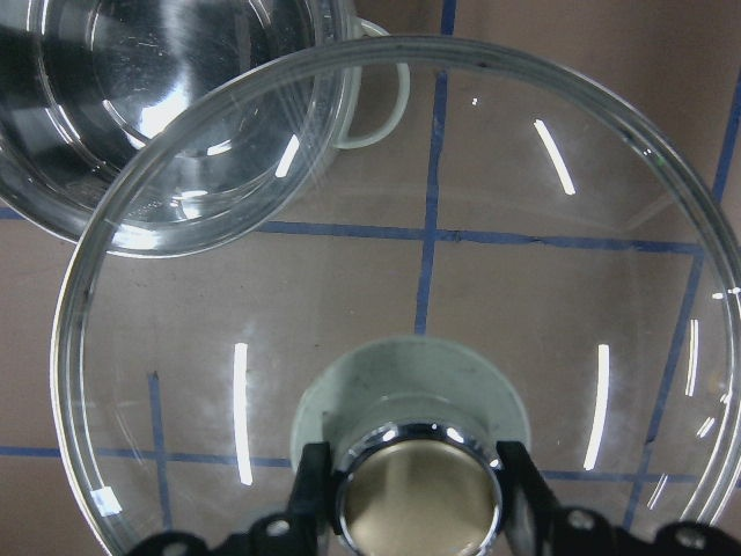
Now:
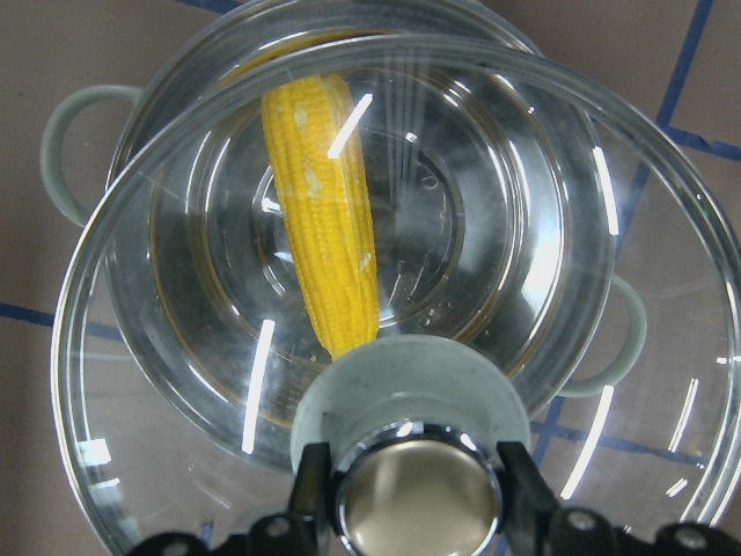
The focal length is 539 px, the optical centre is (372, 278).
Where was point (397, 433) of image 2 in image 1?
moved
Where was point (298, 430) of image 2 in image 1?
moved
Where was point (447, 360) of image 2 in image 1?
moved
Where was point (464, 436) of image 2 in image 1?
moved
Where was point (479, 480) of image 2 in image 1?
moved
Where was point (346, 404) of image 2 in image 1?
moved
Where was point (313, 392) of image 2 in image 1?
moved
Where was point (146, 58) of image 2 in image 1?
out of view
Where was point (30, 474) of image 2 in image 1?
out of view
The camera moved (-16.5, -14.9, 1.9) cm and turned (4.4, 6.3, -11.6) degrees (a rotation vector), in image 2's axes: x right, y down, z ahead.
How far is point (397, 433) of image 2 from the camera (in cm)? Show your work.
Same point in image 1: it moved, so can't triangulate
Depth ≈ 13.3 cm
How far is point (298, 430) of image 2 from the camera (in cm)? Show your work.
Same point in image 1: it moved, so can't triangulate
Depth ≈ 15.7 cm
